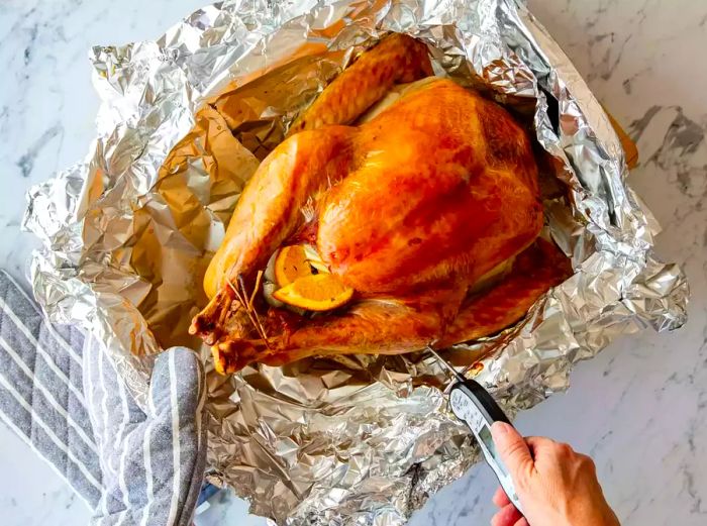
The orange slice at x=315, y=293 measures 35mm across.
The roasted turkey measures 265mm across.
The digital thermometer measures 35mm across.
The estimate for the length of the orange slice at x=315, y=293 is 77mm.
